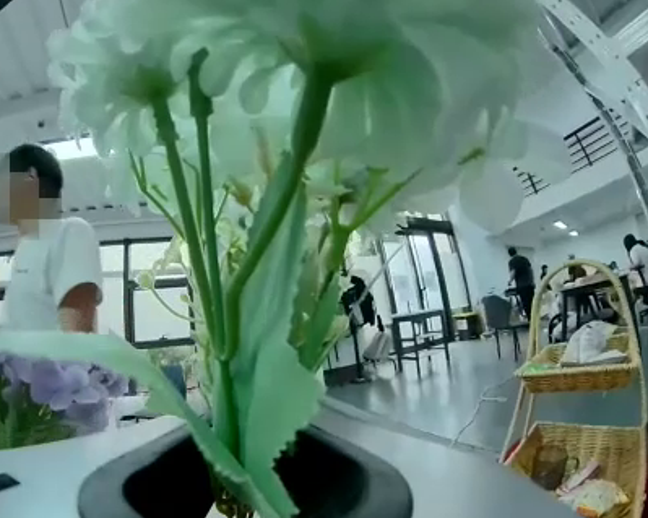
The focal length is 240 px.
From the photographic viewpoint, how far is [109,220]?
247.5 centimetres

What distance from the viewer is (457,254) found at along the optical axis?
5.328 m

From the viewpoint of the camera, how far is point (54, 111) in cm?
98.5

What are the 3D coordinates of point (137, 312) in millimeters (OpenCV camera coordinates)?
(-2444, 680, 2572)

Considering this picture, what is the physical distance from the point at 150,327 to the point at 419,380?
3.469 metres

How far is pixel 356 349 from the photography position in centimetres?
331.7

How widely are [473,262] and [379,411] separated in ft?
14.080

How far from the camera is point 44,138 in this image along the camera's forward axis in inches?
43.98

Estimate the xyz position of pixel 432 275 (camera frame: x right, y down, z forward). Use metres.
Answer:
(2.106, 0.278, 4.814)

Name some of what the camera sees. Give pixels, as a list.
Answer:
- wicker basket [577,455]

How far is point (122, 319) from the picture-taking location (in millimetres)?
2412

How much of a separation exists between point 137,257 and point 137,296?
0.568m

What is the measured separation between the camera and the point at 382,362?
350.5 cm

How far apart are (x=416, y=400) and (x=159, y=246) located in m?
3.623

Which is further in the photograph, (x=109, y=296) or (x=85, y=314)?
(x=109, y=296)

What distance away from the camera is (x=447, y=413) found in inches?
66.58
